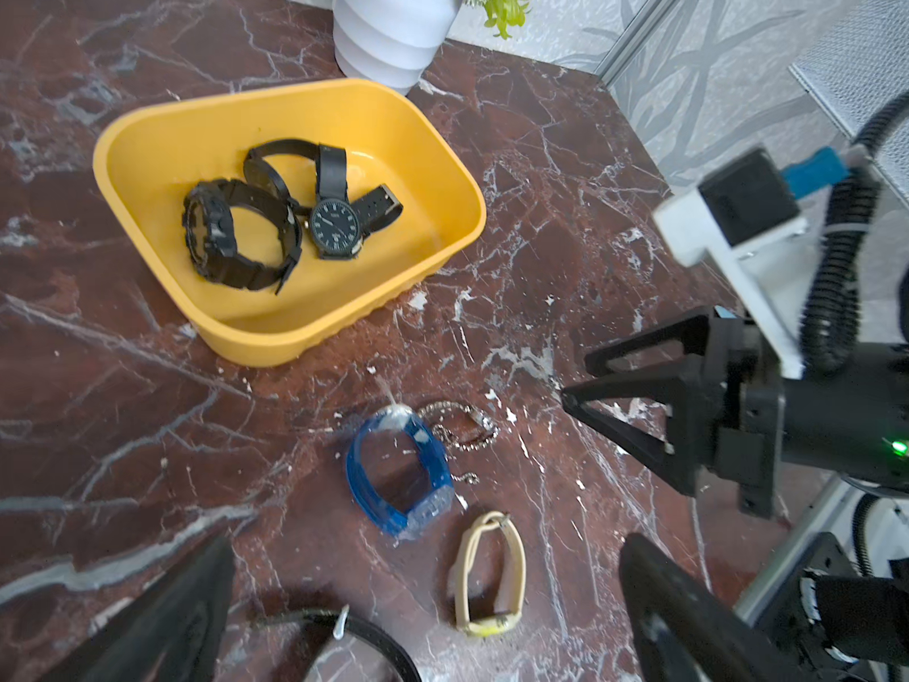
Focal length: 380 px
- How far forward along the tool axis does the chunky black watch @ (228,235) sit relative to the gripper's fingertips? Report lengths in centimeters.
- 17.6 cm
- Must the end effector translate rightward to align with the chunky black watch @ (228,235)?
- No
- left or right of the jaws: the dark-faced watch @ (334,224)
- Left
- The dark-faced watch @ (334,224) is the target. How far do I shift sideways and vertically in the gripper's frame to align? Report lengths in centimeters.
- Left by 7.3 cm and up by 2.8 cm
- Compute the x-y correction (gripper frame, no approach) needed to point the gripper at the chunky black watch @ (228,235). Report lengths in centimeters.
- Left by 12.4 cm and up by 3.5 cm
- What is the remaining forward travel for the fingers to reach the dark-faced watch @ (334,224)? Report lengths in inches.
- 9.5 in
